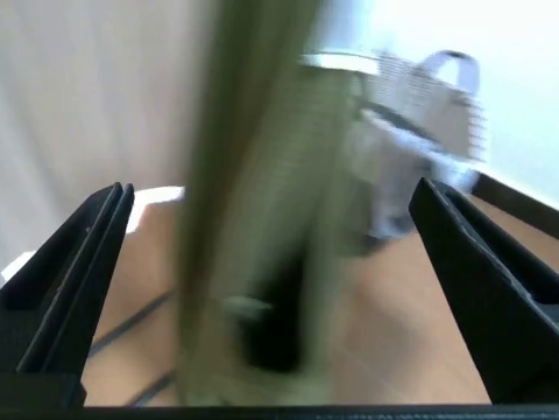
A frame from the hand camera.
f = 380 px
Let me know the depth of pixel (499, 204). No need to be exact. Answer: Its depth is about 134 centimetres.
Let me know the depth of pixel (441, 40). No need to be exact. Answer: Its depth is about 125 centimetres.
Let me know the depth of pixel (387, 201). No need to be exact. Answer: Its depth is about 80 centimetres.
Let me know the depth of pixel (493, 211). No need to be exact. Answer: Its depth is about 133 centimetres.
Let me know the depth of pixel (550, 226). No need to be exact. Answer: Its depth is about 127 centimetres.
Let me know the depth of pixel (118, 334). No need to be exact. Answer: Its depth is about 86 centimetres.
